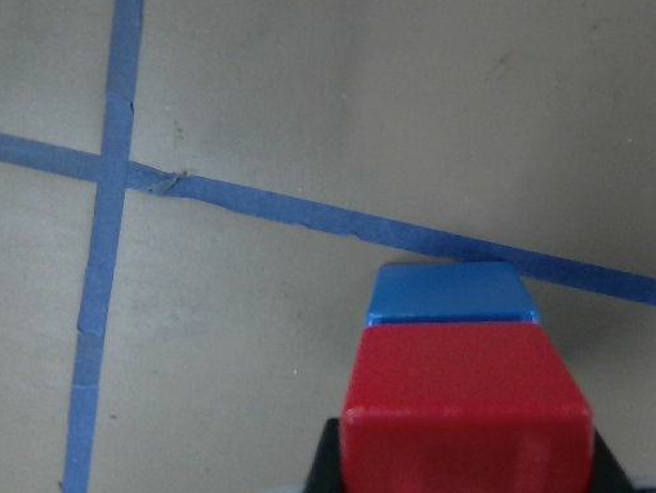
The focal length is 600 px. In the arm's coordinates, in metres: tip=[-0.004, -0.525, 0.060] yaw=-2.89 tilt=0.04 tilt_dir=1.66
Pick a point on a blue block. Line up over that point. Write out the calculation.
Blue block: at (450, 294)
Going straight down, the gripper lands at: (455, 448)
Error right in the picture ≈ 0.001 m
Error up in the picture ≈ 0.036 m
Picture right, in the arm's axes = (cos(yaw), sin(yaw)) = (cos(-2.89), sin(-2.89)) = (-0.969, -0.249)
Picture up, in the arm's axes = (-sin(yaw), cos(yaw)) = (0.249, -0.969)
Move = error right * picture right + error up * picture up = 0.001 * (-0.969, -0.249) + 0.036 * (0.249, -0.969) = (0.008, -0.035) m
New position = tip + move = (-0.004, -0.525) + (0.008, -0.035) = (0.004, -0.560) m
Distance to move = sqrt(0.008^2 + (-0.035)^2) = 0.036 m
Lined up already (within 0.02 m)? 0.036 >= 0.02, so no
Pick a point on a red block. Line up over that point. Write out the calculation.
Red block: at (465, 418)
Going straight down, the gripper lands at: (455, 448)
Error right in the picture ≈ 0.000 m
Error up in the picture ≈ 0.025 m
Picture right, in the arm's axes = (cos(yaw), sin(yaw)) = (cos(-2.89), sin(-2.89)) = (-0.969, -0.249)
Picture up, in the arm's axes = (-sin(yaw), cos(yaw)) = (0.249, -0.969)
Move = error right * picture right + error up * picture up = 0.000 * (-0.969, -0.249) + 0.025 * (0.249, -0.969) = (0.006, -0.024) m
New position = tip + move = (-0.004, -0.525) + (0.006, -0.024) = (0.002, -0.549) m
Distance to move = sqrt(0.006^2 + (-0.024)^2) = 0.025 m
Lined up already (within 0.02 m)? 0.025 >= 0.02, so no
